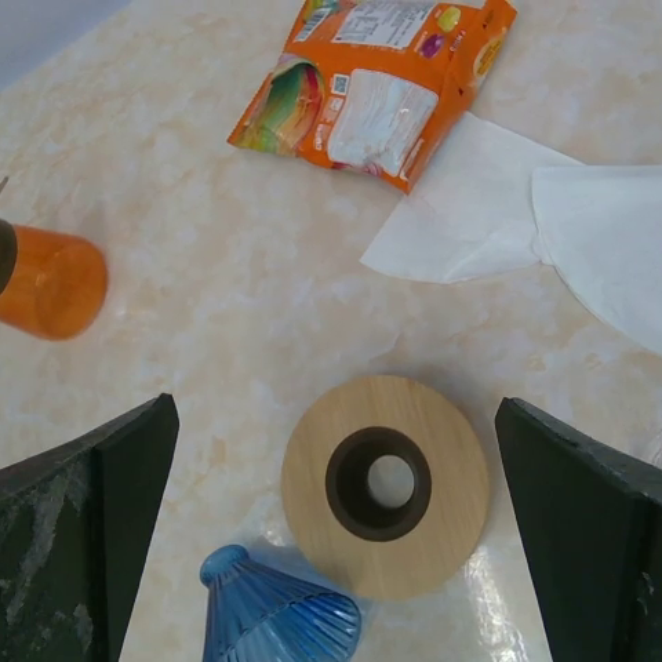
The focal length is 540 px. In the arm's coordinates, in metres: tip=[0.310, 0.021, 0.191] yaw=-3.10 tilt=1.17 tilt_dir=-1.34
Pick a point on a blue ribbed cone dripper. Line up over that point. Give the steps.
Blue ribbed cone dripper: pixel (265, 617)
Where the gripper would land: (456, 442)
Offset right in the image ≈ -0.100 m
Offset up in the image ≈ -0.089 m
Image right, in the arm's axes = (cos(yaw), sin(yaw)) = (cos(-3.10), sin(-3.10)) = (-0.999, -0.042)
Image up, in the arm's axes = (-sin(yaw), cos(yaw)) = (0.042, -0.999)
Move = offset right × image right + offset up × image up = -0.100 × (-0.999, -0.042) + (-0.089) × (0.042, -0.999) = (0.096, 0.093) m
Goal = tip + move = (0.310, 0.021) + (0.096, 0.093) = (0.406, 0.114) m
Distance to move = √(0.096² + 0.093²) = 0.134 m
Lined up before the move (within 0.02 m)? 0.134 ≥ 0.02, so no
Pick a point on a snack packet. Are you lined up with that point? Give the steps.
Snack packet: pixel (373, 79)
Where the gripper would land: (456, 442)
Offset right in the image ≈ -0.036 m
Offset up in the image ≈ 0.222 m
Image right, in the arm's axes = (cos(yaw), sin(yaw)) = (cos(-3.10), sin(-3.10)) = (-0.999, -0.042)
Image up, in the arm's axes = (-sin(yaw), cos(yaw)) = (0.042, -0.999)
Move = offset right × image right + offset up × image up = -0.036 × (-0.999, -0.042) + 0.222 × (0.042, -0.999) = (0.045, -0.220) m
Goal = tip + move = (0.310, 0.021) + (0.045, -0.220) = (0.355, -0.199) m
Distance to move = √(0.045² + (-0.220)²) = 0.225 m
Lined up (within 0.02 m)? 0.225 ≥ 0.02, so no
